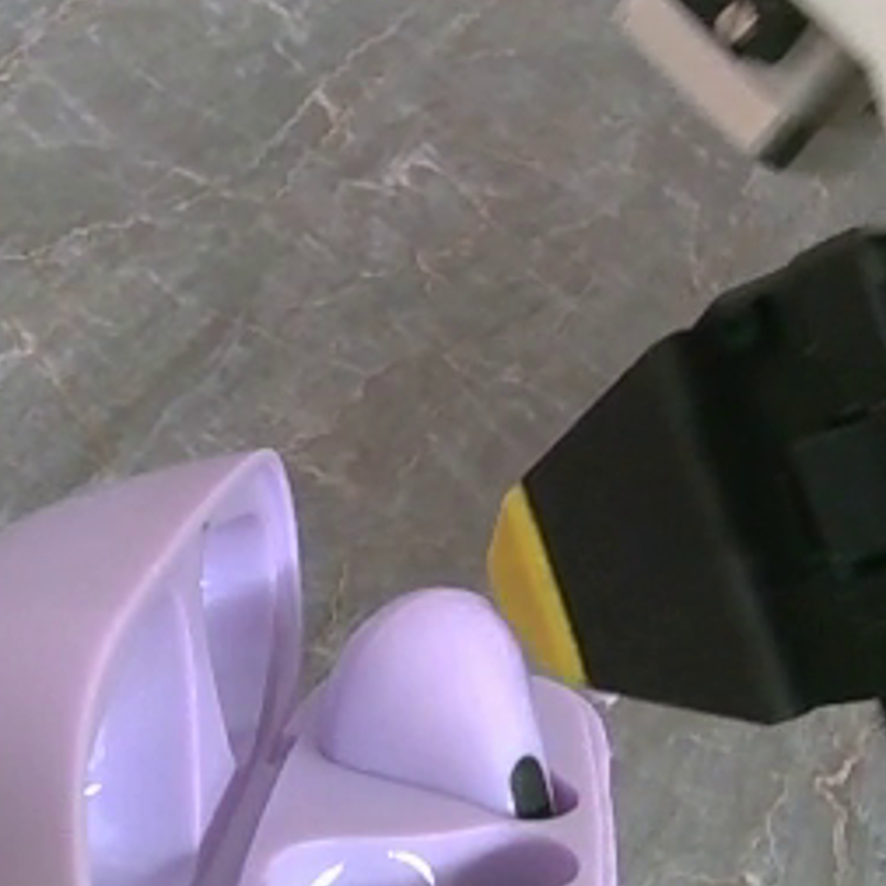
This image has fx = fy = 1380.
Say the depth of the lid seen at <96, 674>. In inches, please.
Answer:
2.4 in, roughly.
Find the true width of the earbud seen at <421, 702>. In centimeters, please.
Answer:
Best guess: 1.2 cm.
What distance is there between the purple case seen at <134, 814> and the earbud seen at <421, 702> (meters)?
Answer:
About 0.019 m apart.
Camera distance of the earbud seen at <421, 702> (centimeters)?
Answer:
Looks like 8.1 cm.
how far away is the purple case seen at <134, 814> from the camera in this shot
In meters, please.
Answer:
0.069 m, roughly.
